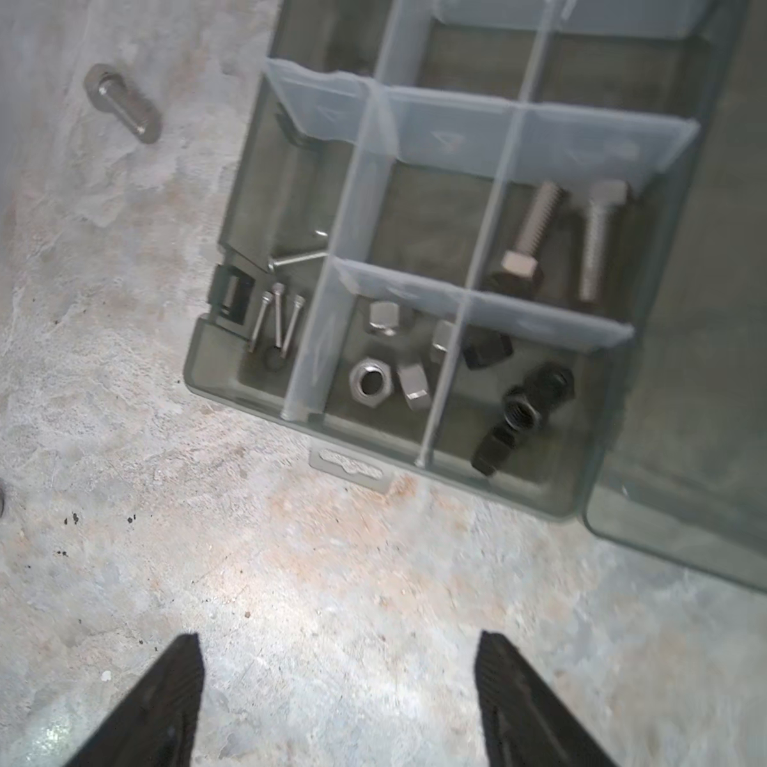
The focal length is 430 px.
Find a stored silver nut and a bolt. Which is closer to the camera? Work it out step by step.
Stored silver nut: at (369, 374), depth: about 25.0 cm
Bolt: at (608, 193), depth: about 19.6 cm
Depths: 19.6 < 25.0
Answer: bolt
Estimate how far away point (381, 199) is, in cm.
24.3
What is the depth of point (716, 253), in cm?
20.5
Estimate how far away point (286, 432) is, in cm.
26.6
